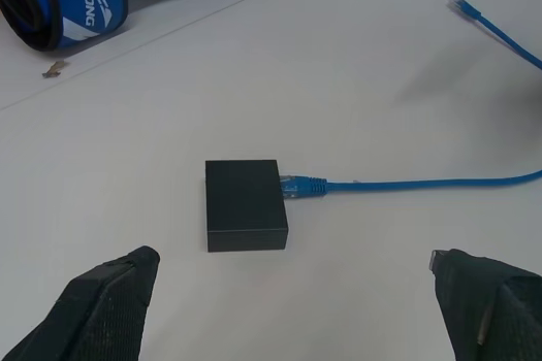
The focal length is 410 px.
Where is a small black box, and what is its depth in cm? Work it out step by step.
Position in the image: (247, 221)
Edge pixels: (207, 206), (283, 204)
Apparent size = √((283 − 207)² + (206 − 204)²) = 76 px
Actual size ≈ 4.2 cm
Depth = focal length × actual size / apparent size = 410 × 4.2 / 76 = 22.7 cm
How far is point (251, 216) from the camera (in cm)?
21.9
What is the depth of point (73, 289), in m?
0.074
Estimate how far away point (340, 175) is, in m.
0.263
